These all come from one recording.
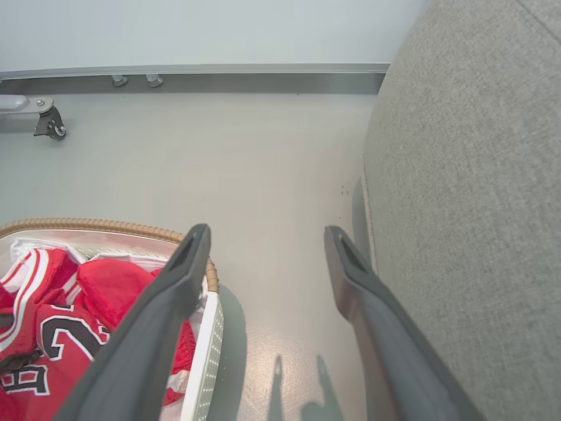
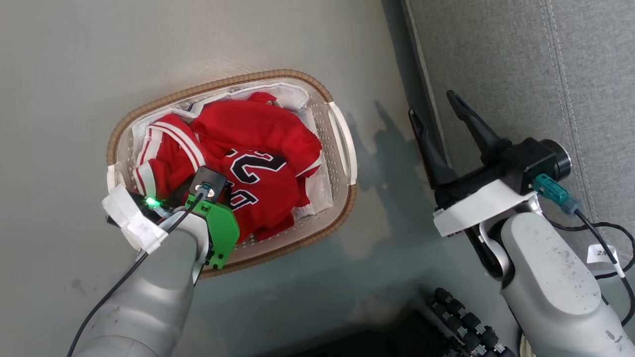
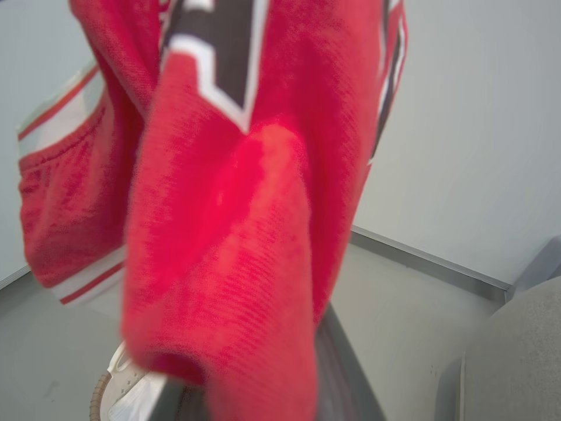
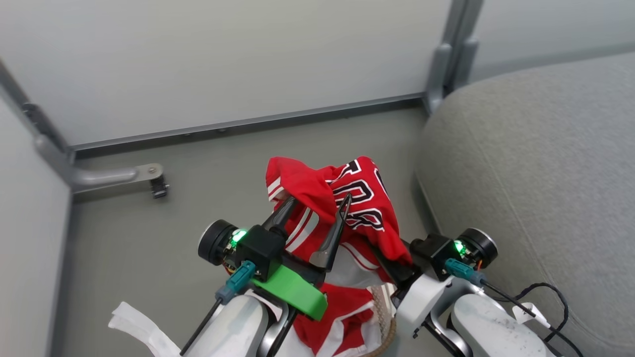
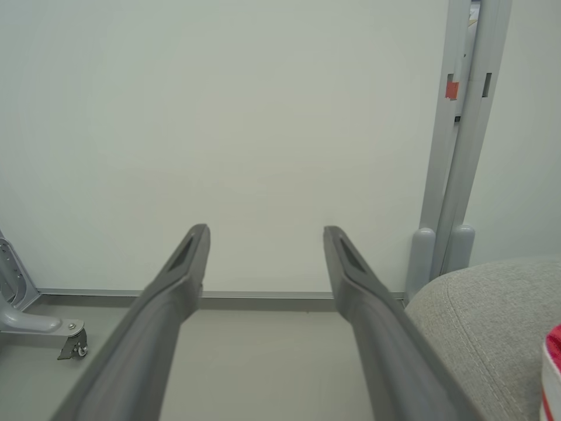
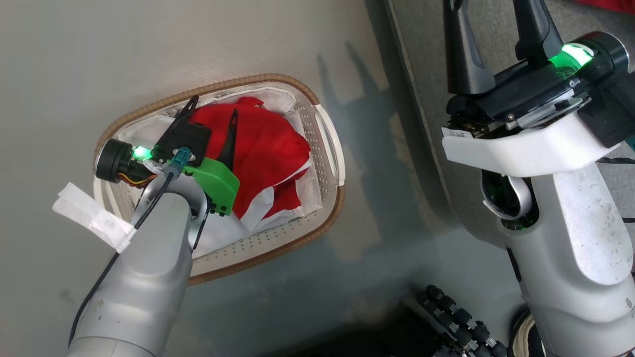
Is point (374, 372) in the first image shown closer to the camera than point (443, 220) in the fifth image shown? Yes
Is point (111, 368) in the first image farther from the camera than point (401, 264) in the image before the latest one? No
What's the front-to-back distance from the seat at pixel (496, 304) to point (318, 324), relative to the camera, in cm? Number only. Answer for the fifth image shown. 43.8
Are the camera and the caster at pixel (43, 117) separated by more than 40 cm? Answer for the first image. Yes
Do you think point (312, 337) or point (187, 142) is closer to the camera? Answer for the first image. point (312, 337)
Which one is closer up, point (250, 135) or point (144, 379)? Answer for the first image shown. point (144, 379)
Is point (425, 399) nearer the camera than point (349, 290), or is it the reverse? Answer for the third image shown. point (425, 399)
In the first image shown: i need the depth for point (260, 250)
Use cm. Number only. 46.1
